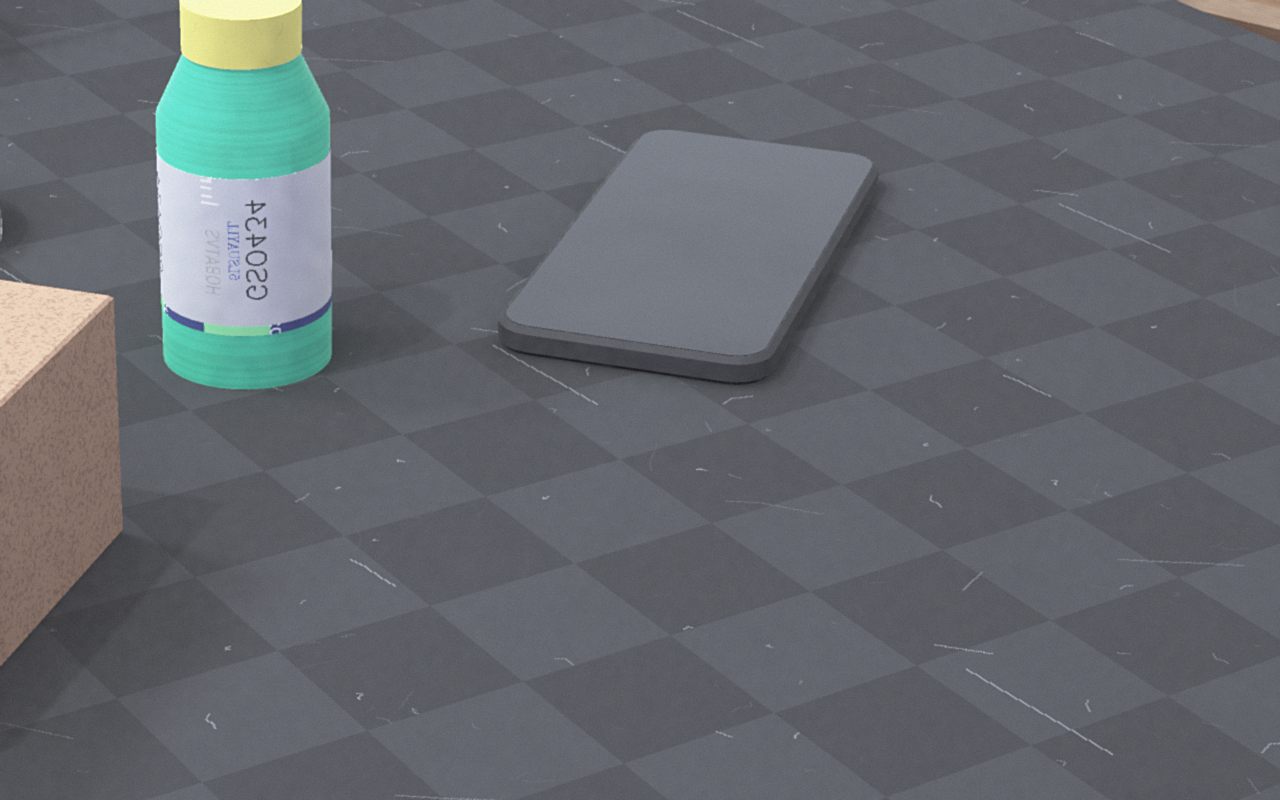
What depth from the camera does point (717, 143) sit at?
3.265 feet

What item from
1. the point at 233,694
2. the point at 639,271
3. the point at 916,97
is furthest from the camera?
the point at 916,97

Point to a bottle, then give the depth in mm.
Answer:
[244, 200], 829 mm

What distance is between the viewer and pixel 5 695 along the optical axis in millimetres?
712

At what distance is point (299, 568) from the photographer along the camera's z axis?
76.7cm

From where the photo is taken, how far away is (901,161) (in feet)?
3.312

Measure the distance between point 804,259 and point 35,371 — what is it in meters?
0.269

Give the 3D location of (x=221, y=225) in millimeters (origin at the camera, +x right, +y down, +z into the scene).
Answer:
(-105, -44, 832)

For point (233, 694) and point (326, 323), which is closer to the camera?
point (233, 694)

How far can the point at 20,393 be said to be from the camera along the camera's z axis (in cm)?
71.1

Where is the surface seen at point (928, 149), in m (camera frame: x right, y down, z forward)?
(0.088, -0.077, 1.019)

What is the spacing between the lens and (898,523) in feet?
2.614

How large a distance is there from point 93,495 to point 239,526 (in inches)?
1.59

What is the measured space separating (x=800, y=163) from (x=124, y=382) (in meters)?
0.231

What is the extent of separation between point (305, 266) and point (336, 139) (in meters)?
0.172

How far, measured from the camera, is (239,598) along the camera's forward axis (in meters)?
0.753

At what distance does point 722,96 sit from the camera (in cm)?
105.5
